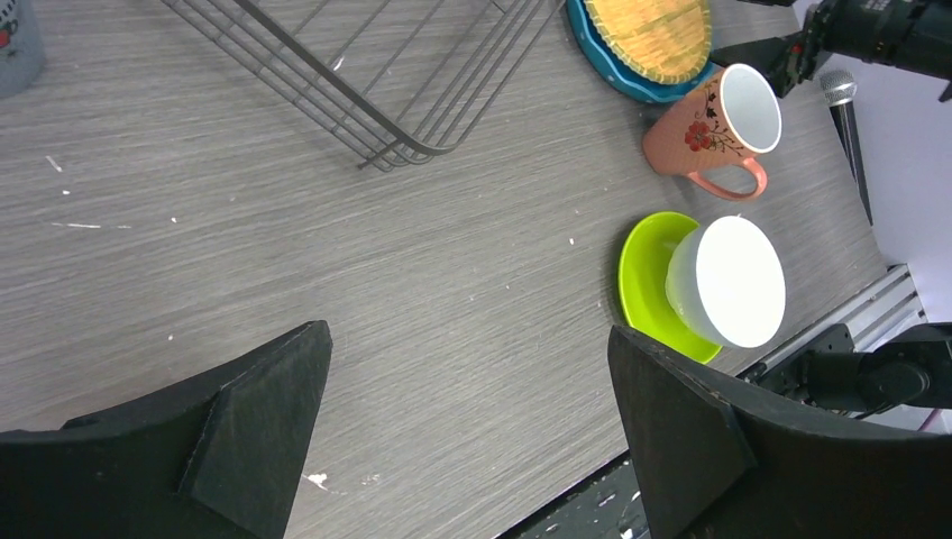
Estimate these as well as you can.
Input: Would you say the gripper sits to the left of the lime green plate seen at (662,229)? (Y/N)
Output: Y.
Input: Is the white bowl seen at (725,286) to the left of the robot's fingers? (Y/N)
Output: N.
